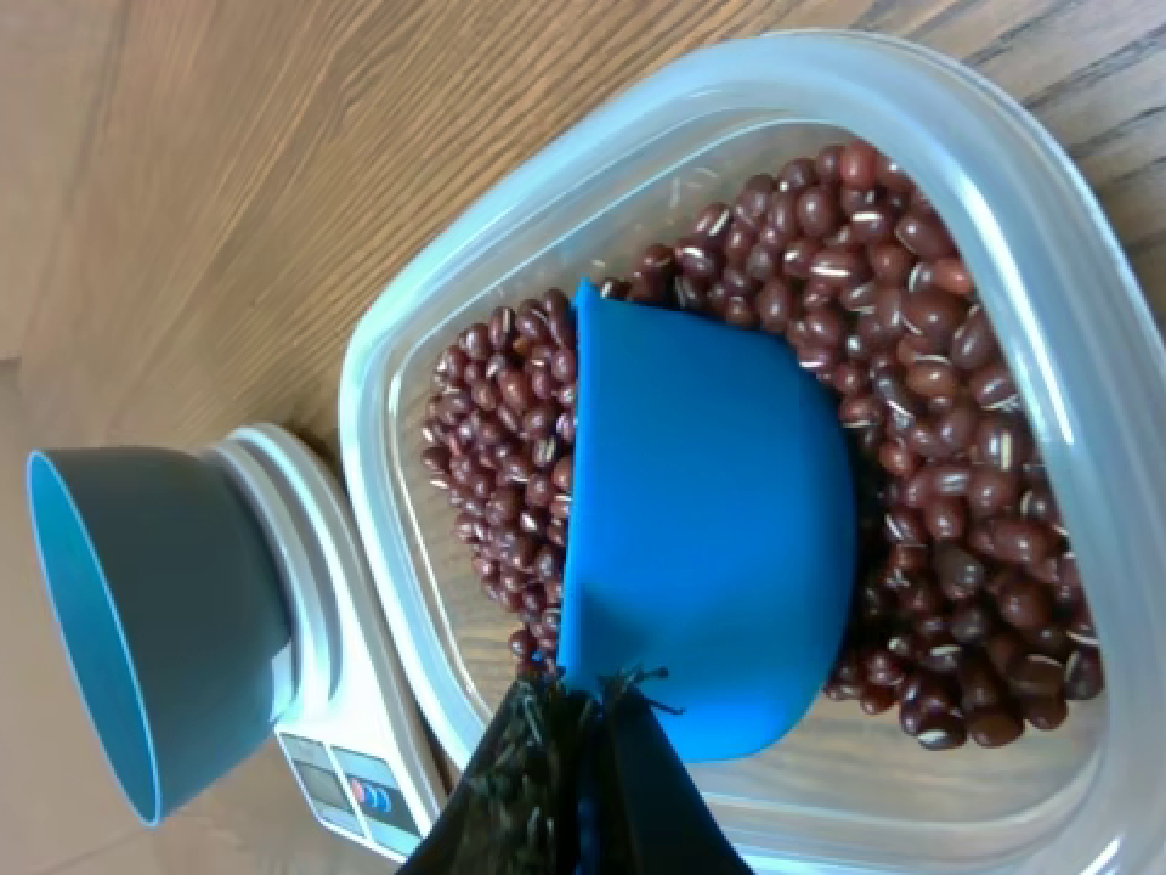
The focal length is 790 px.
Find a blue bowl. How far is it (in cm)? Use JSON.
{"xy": [154, 550], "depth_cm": 29.2}
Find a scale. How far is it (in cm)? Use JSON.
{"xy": [348, 730], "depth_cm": 36.0}
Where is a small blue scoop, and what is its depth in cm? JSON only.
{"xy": [715, 518], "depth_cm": 11.1}
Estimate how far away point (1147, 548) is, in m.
0.07
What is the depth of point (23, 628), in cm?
95.3
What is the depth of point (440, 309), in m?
0.16
